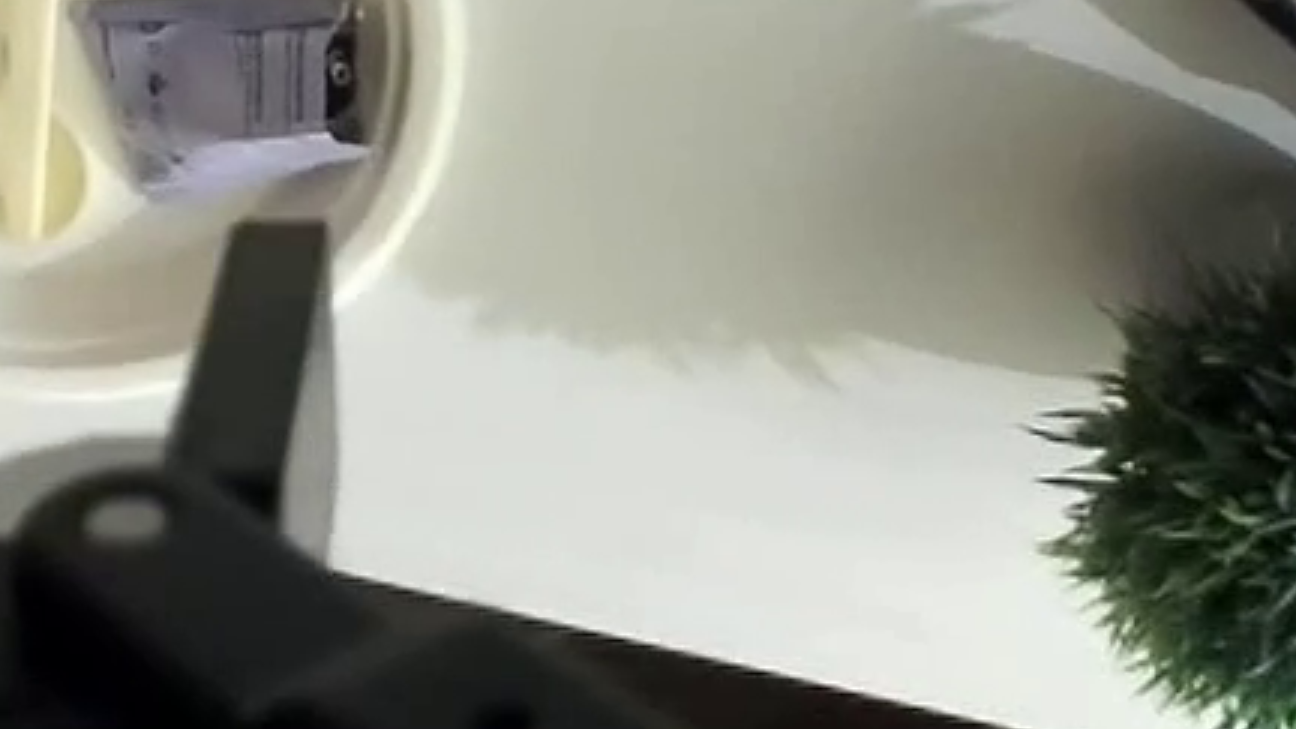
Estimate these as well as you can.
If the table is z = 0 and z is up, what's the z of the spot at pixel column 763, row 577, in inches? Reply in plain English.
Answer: The spot at pixel column 763, row 577 is 0.0 inches above the table.
